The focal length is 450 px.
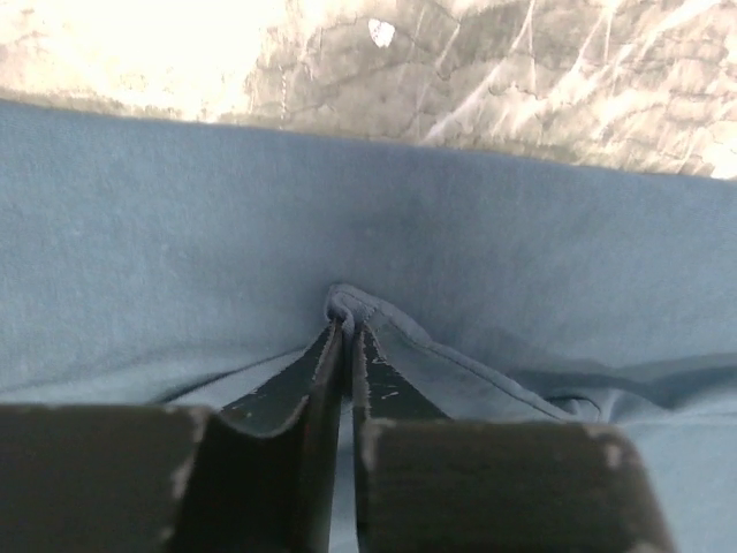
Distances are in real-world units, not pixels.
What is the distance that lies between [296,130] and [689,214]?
0.134 metres

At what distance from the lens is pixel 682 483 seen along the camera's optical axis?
21.1 centimetres

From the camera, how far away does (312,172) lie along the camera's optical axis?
0.431 feet

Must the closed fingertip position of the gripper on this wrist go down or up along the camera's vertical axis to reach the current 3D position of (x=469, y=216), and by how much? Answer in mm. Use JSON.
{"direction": "up", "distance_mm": 38}

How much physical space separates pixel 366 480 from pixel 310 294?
11.7cm

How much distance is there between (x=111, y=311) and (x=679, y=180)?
7.43 inches

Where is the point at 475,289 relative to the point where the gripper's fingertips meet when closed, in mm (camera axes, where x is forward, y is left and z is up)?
(4, -43, 14)

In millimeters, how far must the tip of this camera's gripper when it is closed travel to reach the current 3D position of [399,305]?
19

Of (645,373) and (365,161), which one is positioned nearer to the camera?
(365,161)

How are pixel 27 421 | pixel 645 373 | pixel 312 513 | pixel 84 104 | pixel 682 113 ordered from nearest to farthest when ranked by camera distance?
pixel 27 421
pixel 312 513
pixel 84 104
pixel 682 113
pixel 645 373

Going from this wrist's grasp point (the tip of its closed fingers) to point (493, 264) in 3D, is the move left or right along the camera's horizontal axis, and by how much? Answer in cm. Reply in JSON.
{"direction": "right", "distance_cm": 4.8}

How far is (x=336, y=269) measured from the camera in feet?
0.474

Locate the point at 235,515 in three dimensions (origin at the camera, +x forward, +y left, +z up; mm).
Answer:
(41, 12, -21)

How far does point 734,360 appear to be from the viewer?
0.179 metres

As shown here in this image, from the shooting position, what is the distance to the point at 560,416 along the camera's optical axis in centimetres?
16.5

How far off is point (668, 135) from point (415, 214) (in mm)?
87

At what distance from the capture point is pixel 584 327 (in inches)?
6.47

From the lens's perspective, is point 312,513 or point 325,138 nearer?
point 312,513

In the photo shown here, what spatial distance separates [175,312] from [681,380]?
192 mm

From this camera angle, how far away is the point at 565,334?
16.5 centimetres

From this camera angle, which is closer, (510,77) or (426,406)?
(426,406)

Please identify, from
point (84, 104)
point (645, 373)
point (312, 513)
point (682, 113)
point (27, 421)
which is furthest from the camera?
point (645, 373)

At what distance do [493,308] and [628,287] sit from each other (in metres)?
0.050

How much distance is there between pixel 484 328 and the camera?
0.160 m

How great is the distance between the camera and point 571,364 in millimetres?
170

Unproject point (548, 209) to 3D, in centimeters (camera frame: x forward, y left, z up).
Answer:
(14.5, -5.9, 2.3)

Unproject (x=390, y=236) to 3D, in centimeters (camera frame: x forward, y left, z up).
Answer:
(14.2, -0.8, 1.3)
